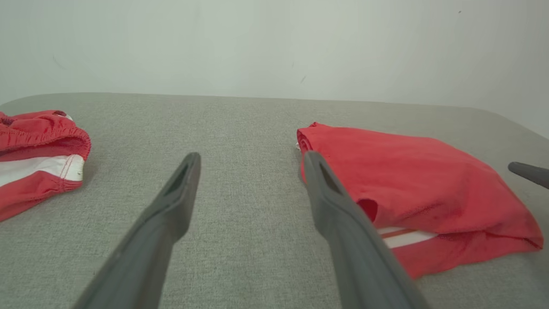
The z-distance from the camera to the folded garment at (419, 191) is 0.23 metres.
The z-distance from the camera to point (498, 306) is 0.22 metres.
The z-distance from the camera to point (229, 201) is 0.25 metres.
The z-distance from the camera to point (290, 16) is 0.59 metres.
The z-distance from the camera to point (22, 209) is 0.20 metres.
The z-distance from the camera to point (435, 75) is 0.74 metres.
